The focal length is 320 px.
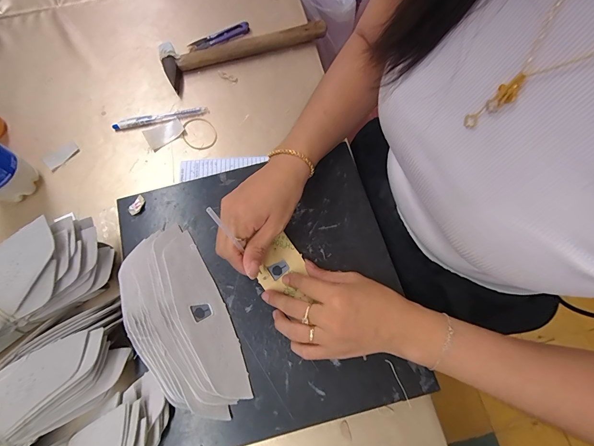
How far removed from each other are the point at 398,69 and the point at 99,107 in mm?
430

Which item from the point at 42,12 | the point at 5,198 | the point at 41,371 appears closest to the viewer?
the point at 41,371

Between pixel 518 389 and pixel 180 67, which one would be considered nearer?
pixel 518 389

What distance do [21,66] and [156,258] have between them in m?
0.424

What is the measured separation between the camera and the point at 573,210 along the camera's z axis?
0.608 feet

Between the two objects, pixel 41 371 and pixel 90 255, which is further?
pixel 90 255

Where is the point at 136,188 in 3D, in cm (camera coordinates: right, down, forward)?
(-21.9, -4.7, 42.3)

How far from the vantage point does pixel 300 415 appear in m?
0.316

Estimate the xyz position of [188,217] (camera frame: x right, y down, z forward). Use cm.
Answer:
(-13.4, -0.6, 38.4)

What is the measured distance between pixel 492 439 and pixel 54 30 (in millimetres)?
1449

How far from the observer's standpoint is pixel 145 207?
38.5cm

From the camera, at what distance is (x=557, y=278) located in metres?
0.214

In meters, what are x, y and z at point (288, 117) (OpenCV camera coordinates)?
(-0.014, -0.149, 0.459)

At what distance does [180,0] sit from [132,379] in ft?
1.942

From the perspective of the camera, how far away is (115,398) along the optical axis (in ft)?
0.964

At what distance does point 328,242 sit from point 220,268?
0.129 metres

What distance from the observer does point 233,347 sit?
1.085ft

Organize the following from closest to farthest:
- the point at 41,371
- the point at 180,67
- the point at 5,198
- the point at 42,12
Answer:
the point at 41,371
the point at 5,198
the point at 180,67
the point at 42,12

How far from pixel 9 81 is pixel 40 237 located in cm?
35.2

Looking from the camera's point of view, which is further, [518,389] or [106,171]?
[106,171]

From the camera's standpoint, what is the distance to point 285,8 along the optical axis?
1.778 ft

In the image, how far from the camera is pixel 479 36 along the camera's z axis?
0.208m

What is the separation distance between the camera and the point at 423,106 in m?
0.246
